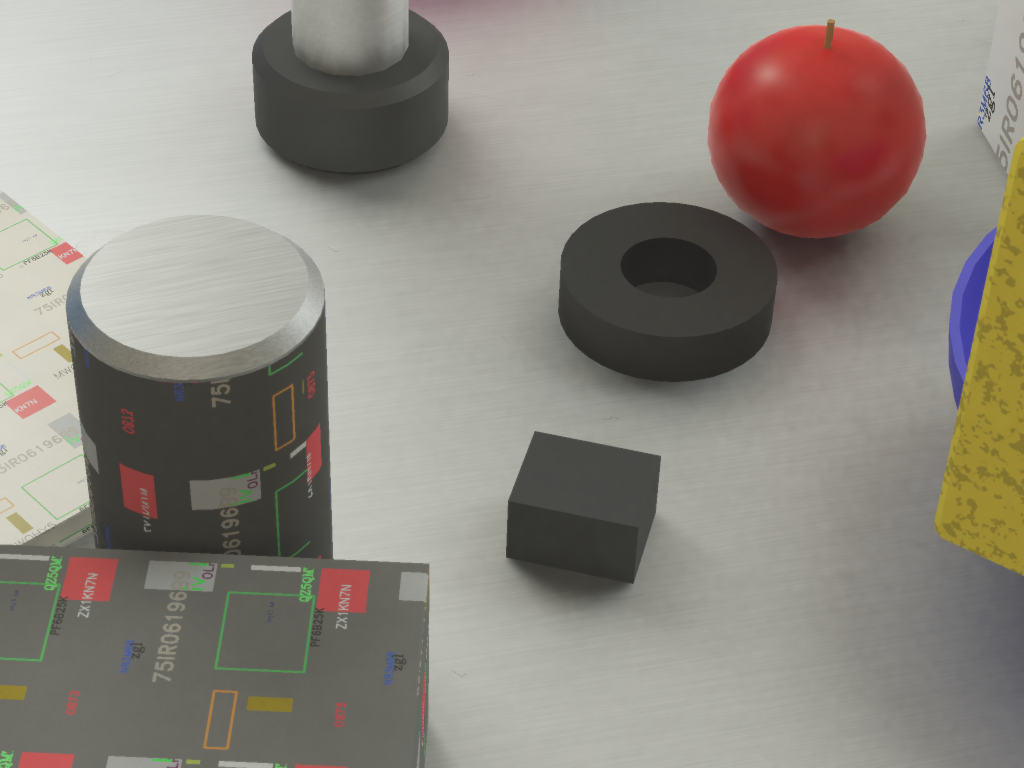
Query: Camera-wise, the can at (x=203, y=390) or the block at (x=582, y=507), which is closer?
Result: the can
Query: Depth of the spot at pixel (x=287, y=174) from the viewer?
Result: 84.6 cm
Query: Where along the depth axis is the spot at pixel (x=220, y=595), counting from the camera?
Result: 60.4 cm
